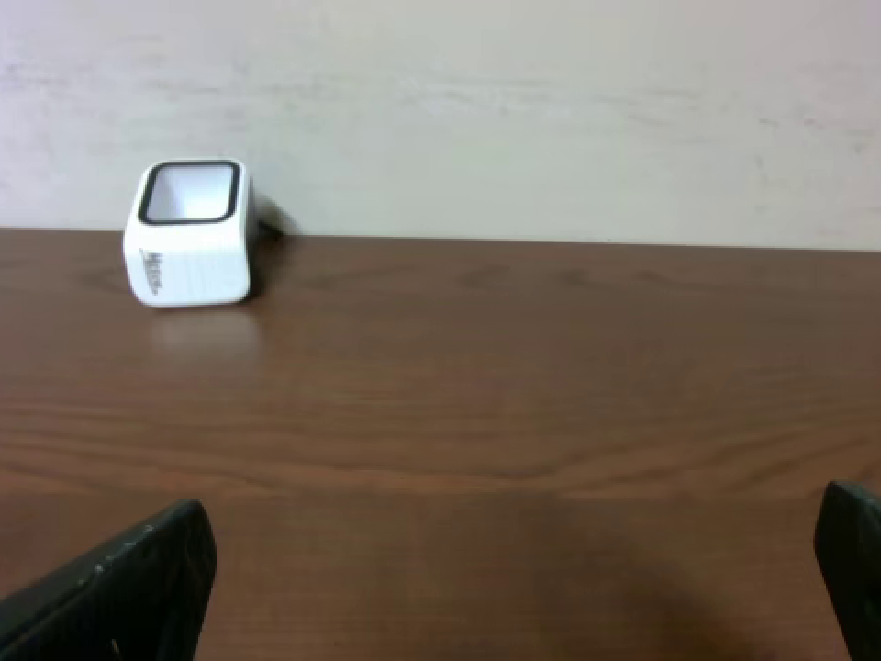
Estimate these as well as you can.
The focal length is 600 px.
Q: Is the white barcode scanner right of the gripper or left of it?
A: Left.
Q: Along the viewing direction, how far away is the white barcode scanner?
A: Approx. 0.451 m.
